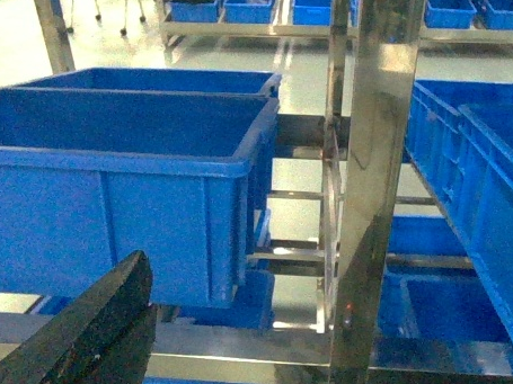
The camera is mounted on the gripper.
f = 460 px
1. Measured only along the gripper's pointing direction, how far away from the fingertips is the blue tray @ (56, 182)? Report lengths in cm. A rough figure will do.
30 cm
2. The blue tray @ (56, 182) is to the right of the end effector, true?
no
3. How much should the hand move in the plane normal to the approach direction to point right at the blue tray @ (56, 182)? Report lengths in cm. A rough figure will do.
24 cm to the left; 17 cm down
